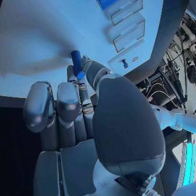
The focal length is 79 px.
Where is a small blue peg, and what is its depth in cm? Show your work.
Location: (76, 63)
Edges: (74, 50), (80, 78)
Size in pixels = √((80 - 74)² + (78 - 50)²) = 29 px
True size ≈ 4.2 cm
Depth = focal length · true size / size in pixels = 79 · 4.2 / 29 = 11.4 cm
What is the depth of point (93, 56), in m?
0.167
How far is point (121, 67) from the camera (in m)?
0.253
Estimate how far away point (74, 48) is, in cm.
12.9
